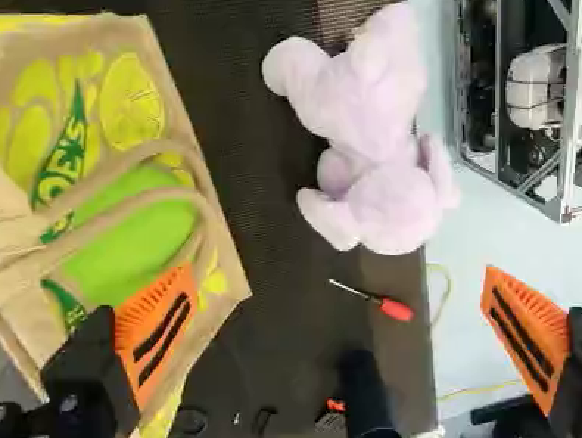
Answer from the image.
<question>What's the depth to the spot at pixel x=229, y=103? In meters, please. Answer in JSON.</question>
<answer>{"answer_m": 0.494}</answer>
<question>How far do you reckon the spot at pixel x=229, y=103 is from the spot at pixel x=252, y=123? In meters, please. Answer in JSON.</question>
<answer>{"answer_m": 0.040}</answer>
<question>Of the spot at pixel x=463, y=413 and the spot at pixel x=252, y=123, which has the smaller depth? Answer in JSON.</question>
<answer>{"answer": "spot at pixel x=252, y=123"}</answer>
<question>Estimate depth: the spot at pixel x=46, y=249. In meters, please. Answer in JSON.</question>
<answer>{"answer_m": 0.278}</answer>
<question>From this vantage point, how far off is the spot at pixel x=124, y=195? In meters, please. Answer in JSON.</question>
<answer>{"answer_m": 0.390}</answer>
<question>Estimate how far from the lens the spot at pixel x=62, y=6 is. In meters, please. Answer in JSON.</question>
<answer>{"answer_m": 0.443}</answer>
